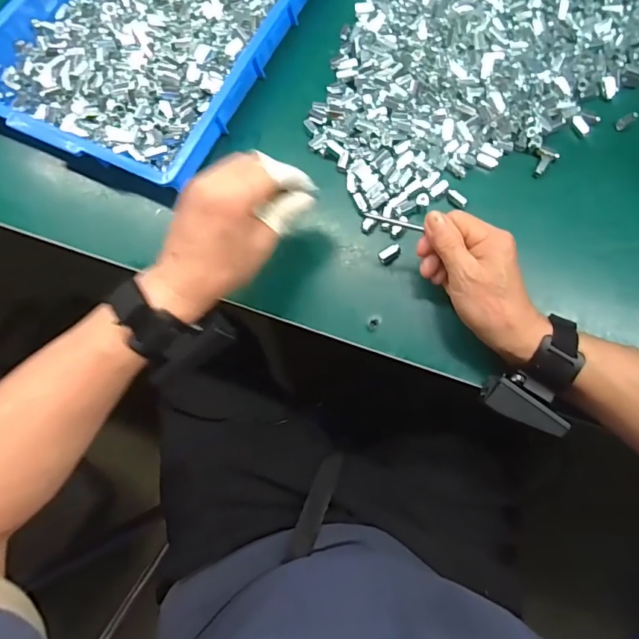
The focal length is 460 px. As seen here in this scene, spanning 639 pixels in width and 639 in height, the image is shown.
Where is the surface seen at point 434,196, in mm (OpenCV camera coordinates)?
(118, -126, 439)

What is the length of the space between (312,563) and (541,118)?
49.5cm

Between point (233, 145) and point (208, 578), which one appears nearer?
point (233, 145)

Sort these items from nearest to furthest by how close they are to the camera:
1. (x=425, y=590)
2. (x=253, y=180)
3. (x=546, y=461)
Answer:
(x=253, y=180), (x=425, y=590), (x=546, y=461)

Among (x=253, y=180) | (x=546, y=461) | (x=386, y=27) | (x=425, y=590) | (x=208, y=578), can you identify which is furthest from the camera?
(x=546, y=461)

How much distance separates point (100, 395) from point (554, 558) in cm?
102.4

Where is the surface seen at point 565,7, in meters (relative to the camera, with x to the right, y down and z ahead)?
(0.261, -0.331, 0.408)

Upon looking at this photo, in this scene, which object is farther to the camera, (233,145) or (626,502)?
(626,502)

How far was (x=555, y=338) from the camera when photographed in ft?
1.11

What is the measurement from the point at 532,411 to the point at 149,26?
54.4cm

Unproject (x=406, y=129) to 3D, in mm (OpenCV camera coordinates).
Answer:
(92, -200, 445)

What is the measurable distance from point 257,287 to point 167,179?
0.431 ft

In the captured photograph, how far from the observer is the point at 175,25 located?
49.0cm

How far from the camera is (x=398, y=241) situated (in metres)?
0.44

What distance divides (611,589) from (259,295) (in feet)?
3.15

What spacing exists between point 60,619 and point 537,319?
113.7 cm

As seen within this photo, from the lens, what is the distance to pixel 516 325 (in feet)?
1.12

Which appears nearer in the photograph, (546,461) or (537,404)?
(537,404)

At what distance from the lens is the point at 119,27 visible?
1.641 feet

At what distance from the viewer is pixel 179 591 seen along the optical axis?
56.3cm

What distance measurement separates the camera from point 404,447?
0.57 m

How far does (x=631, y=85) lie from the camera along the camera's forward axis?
16.35 inches

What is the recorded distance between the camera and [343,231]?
0.46m
